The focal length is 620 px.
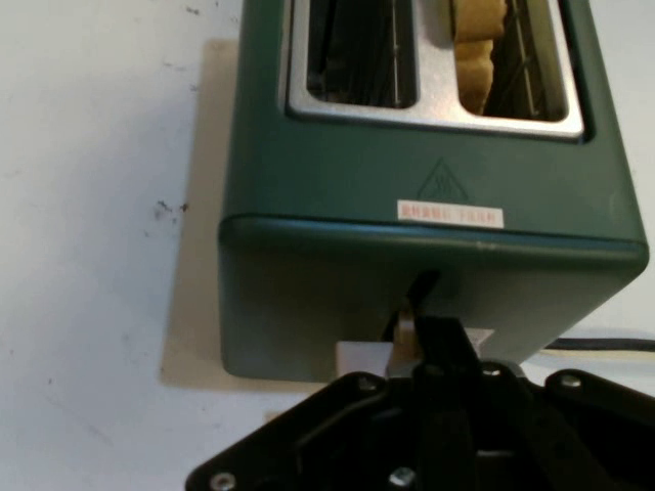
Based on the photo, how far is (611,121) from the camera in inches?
7.71

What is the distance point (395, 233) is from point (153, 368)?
175 mm

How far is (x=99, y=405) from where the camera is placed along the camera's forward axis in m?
0.29

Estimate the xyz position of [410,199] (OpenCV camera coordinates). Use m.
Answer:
(0.023, -0.013, 0.173)

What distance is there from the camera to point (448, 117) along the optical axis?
0.18 metres

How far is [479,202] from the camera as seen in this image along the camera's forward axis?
0.17 meters

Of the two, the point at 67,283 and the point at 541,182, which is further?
the point at 67,283

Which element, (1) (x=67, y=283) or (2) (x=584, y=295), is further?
(1) (x=67, y=283)

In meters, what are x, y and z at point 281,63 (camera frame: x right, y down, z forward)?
(-0.014, -0.055, 0.188)

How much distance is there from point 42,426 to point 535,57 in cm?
25.6

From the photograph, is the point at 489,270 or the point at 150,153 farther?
the point at 150,153

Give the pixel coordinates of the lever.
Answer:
[363, 357]

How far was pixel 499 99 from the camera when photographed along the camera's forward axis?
23.8 cm

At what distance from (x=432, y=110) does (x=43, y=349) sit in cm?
21.7

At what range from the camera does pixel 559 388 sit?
13.4 centimetres

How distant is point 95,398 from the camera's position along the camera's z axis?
0.29 m

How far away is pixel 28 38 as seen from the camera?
370 mm

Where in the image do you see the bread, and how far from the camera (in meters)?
(479, 52), 0.197 meters

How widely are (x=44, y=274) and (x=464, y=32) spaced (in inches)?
9.15
